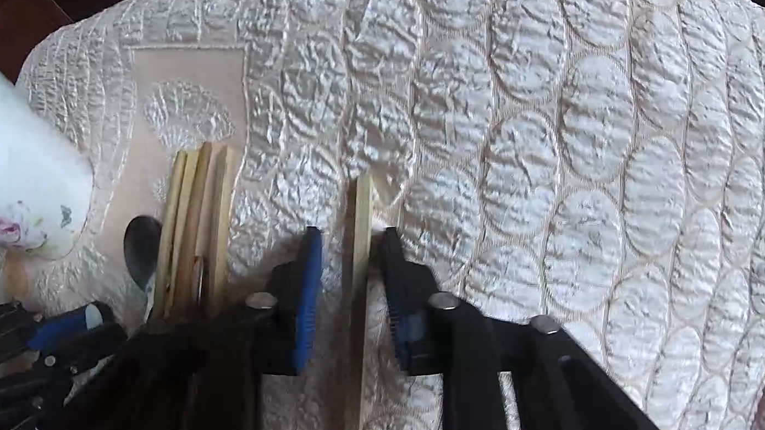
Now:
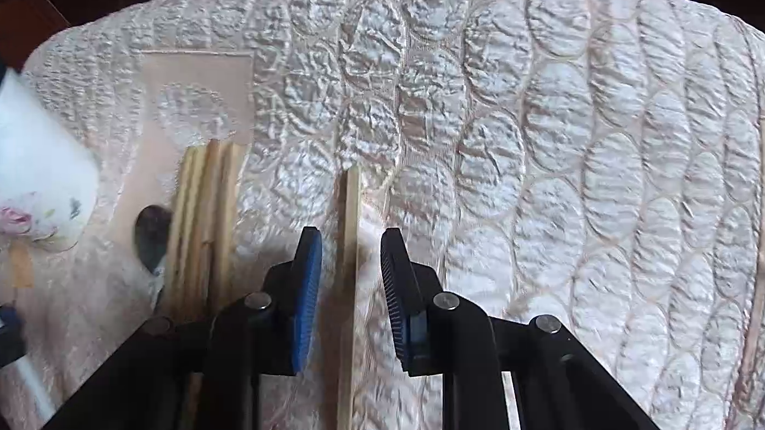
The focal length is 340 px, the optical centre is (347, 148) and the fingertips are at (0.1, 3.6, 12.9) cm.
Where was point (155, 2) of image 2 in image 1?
out of view
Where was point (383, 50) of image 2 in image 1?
[395, 41]
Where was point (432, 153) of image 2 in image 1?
[453, 161]
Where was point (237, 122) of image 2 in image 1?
[231, 123]
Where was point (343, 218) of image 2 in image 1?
[352, 235]
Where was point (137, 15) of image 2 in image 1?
[128, 9]
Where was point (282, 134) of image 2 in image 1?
[281, 137]
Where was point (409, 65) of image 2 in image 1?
[426, 57]
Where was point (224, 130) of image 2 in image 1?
[217, 132]
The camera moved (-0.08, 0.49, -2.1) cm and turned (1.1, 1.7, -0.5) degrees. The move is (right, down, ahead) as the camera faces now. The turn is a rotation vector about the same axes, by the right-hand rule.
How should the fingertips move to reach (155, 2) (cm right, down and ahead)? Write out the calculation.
In image 1: out of view, so can't triangulate
Depth ≈ 20.3 cm
Right of the camera ≈ -14.1 cm
Down from the camera ≈ -10.7 cm
From the fingertips = (right, down, depth) - fingertips = (-14.1, -10.7, 20.3) - (0.1, 3.6, 12.9) = (-14.2, -14.3, 7.4) cm
If I closed now, would that point be between the fingertips? no
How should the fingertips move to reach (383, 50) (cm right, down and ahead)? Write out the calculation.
In image 1: (395, 41)
Lens distortion: small
With the camera's turn undone = (395, 41) rotated by (-1.1, -1.7, 0.5) degrees = (385, 49)
Shift in x = 385 - 383 = 2 px, too small to triangulate
Depth ≈ 14.5 cm
Right of the camera = (x - centre x) · depth / focal length = (383 - 347) · 14.5 / 340 = 1.5 cm
Down from the camera = (y - centre y) · depth / focal length = (50 - 148) · 14.5 / 340 = -4.2 cm
From the fingertips = (right, down, depth) - fingertips = (1.5, -4.2, 14.5) - (0.1, 3.6, 12.9) = (1.4, -7.8, 1.6) cm
If I closed now, would that point be between the fingertips? no
